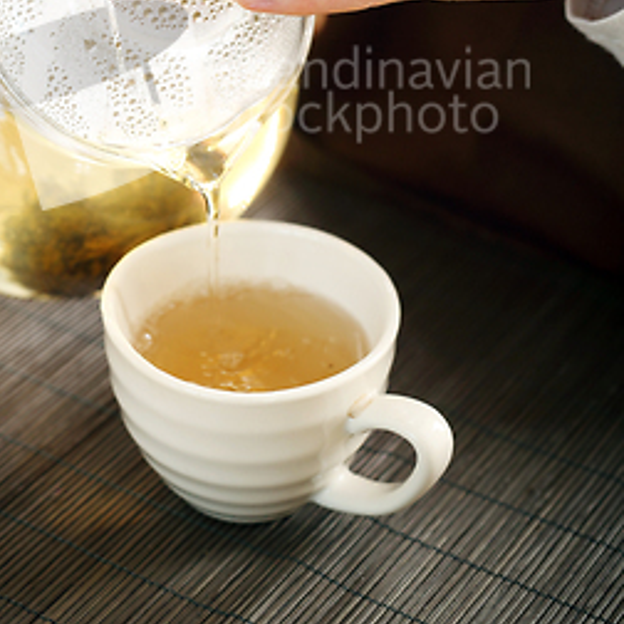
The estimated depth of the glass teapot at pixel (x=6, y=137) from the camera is 51 cm.
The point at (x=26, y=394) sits 57 cm from the camera.
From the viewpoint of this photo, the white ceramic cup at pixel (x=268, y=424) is 47 cm away.
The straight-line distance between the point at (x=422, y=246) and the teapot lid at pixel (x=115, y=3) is 21 cm.
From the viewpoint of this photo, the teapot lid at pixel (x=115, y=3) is 48 cm away.
